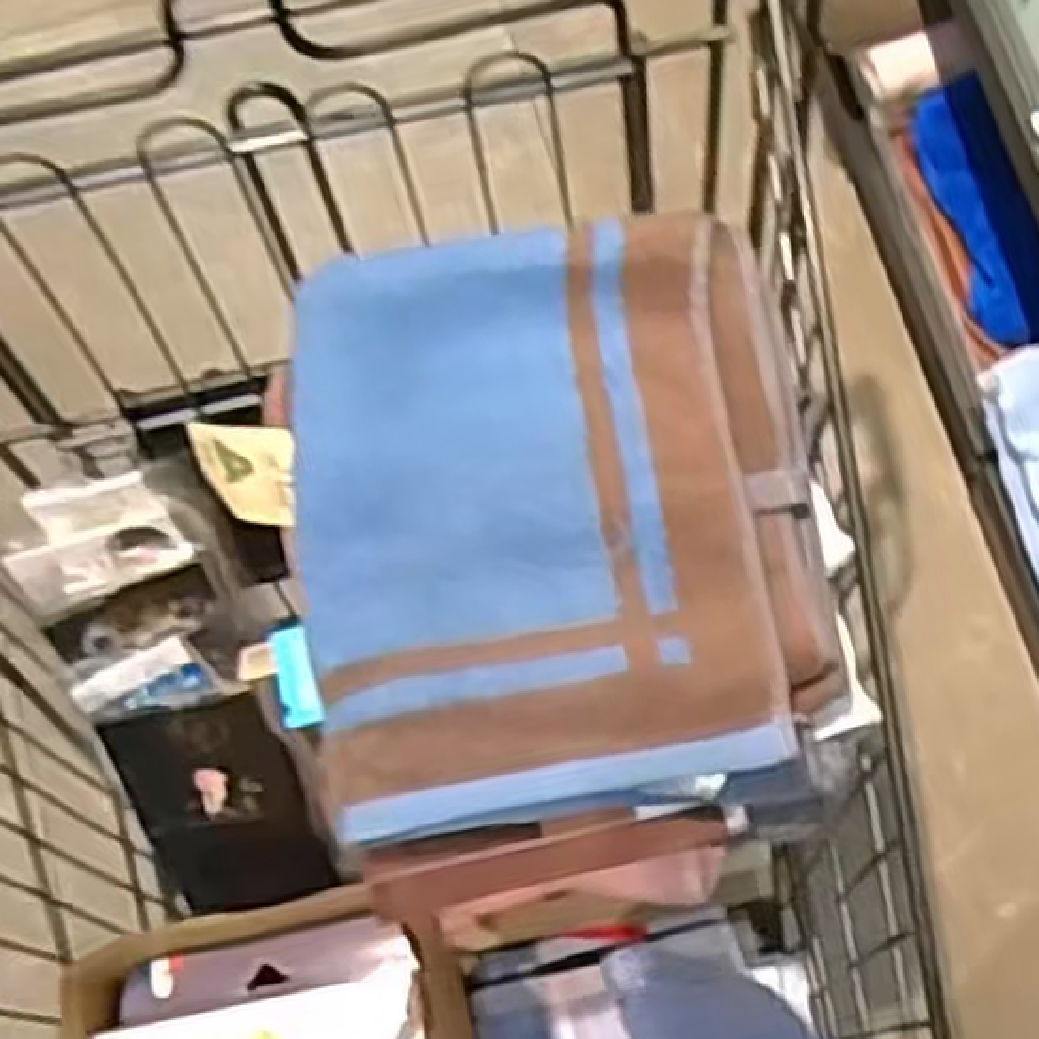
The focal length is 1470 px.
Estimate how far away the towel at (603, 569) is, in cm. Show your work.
Edge pixels: (504, 232), (591, 811)
Actual size: about 20.4 cm
Apparent size = sqrt((591 - 504)^2 + (811 - 232)^2) = 585 px
Distance from the camera = focal length * actual size / apparent size = 1470 * 20.4 / 585 = 51.3 cm
